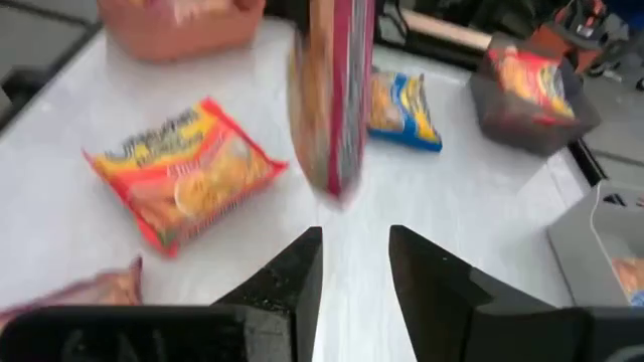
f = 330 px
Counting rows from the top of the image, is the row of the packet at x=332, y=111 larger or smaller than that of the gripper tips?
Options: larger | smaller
smaller
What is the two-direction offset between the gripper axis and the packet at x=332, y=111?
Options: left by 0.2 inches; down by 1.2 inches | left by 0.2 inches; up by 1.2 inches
left by 0.2 inches; up by 1.2 inches
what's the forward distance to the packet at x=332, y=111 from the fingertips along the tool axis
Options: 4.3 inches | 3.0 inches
3.0 inches
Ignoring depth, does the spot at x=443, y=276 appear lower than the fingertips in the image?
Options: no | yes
yes
